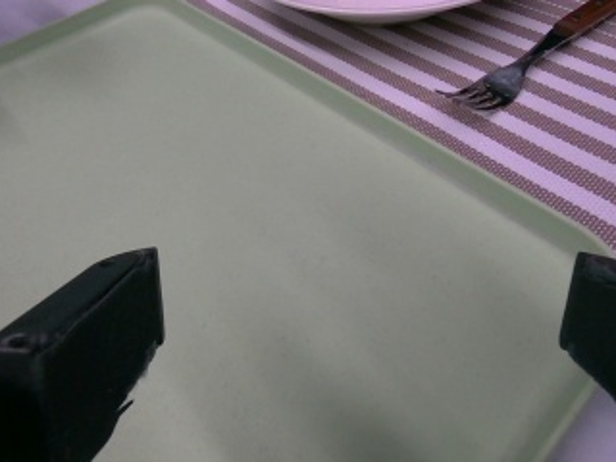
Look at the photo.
I'm checking: the spot at <124, 418> further than 10 cm from the camera? -> Yes.
camera to the spot at <81, 133> distance pls
Report lengths in centimeters. Just the number. -> 24.2
Looking at this photo, what's the depth of the spot at <151, 137> (centimeters)? Just the number. -> 23.3
Which of these two is further from the camera: the fork at pixel <526, 60>, the spot at <81, 345>? -> fork at pixel <526, 60>
which of the spot at <360, 206> and the spot at <436, 378> does the camera see from farther away -> spot at <360, 206>
